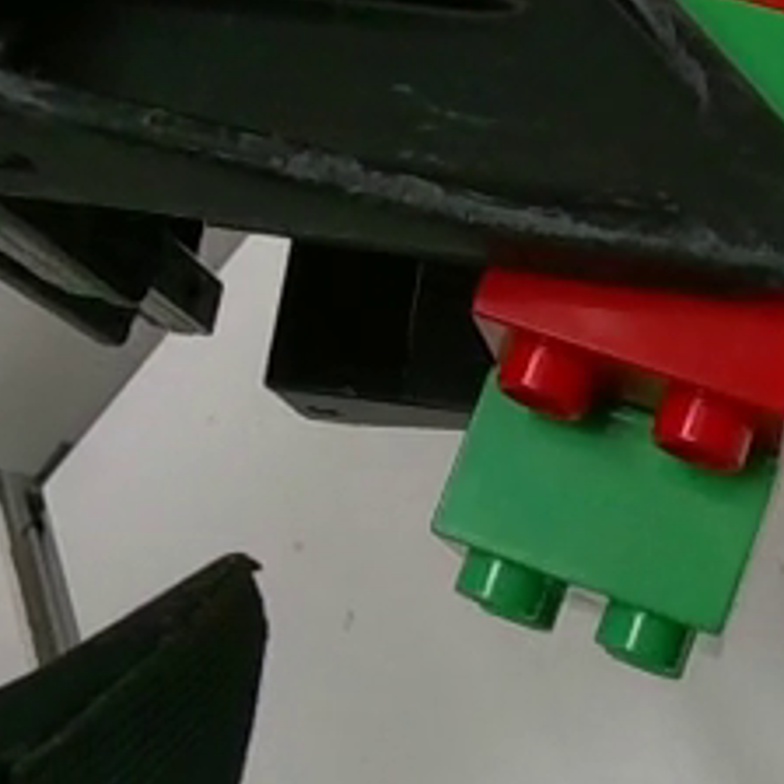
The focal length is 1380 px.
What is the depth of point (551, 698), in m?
0.440
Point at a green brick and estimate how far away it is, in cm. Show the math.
Pixel: (558, 505)
Opposite edges: (452, 470), (741, 577)
Size in the image = √((741 − 452)² + (577 − 470)²) = 308 px
True size ≈ 3.1 cm
Depth = focal length × true size ÷ size in the image = 1380 × 3.1 ÷ 308 = 13.9 cm
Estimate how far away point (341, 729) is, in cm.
49.7
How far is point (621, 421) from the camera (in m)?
0.138
